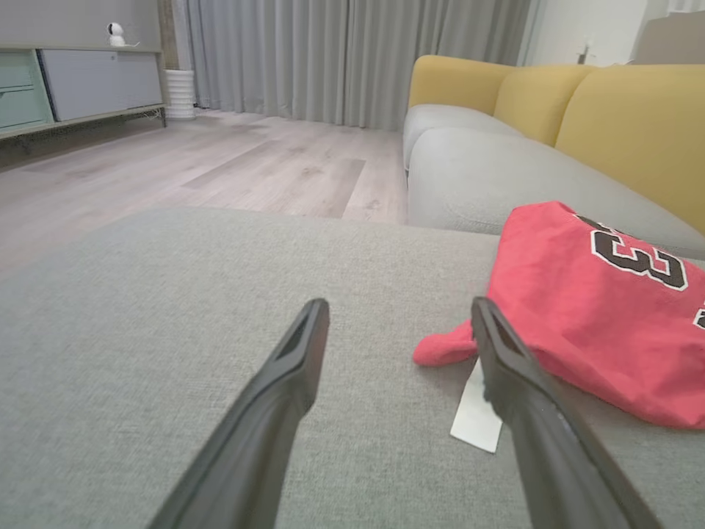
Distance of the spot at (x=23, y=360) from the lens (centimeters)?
~23.2 cm

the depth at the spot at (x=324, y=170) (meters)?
~2.052 m

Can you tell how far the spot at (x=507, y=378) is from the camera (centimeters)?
~7.4 cm

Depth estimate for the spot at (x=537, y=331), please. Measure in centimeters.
~20.6 cm

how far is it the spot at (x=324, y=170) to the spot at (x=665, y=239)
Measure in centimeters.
~170.7 cm

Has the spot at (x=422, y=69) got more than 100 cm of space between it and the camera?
Yes

